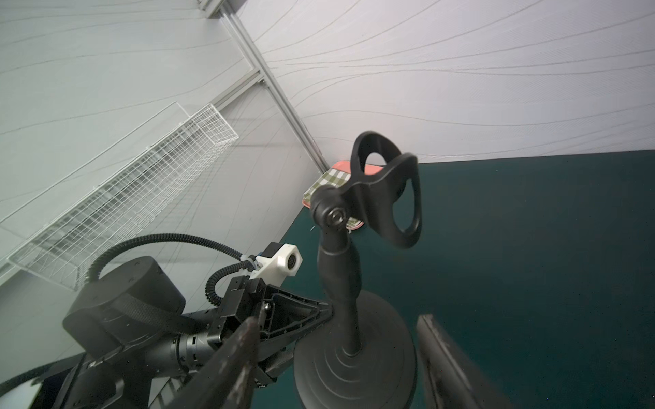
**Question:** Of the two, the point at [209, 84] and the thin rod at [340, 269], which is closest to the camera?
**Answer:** Pretty sure it's the thin rod at [340, 269].

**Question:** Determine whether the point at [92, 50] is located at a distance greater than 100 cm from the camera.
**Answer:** nope

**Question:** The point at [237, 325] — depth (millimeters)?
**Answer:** Roughly 227 mm.

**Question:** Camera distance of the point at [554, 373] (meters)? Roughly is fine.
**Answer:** Estimated at 0.28 m.

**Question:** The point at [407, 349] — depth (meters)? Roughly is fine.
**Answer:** About 0.20 m.

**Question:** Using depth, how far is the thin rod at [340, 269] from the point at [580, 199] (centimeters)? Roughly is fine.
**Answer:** About 50 cm apart.

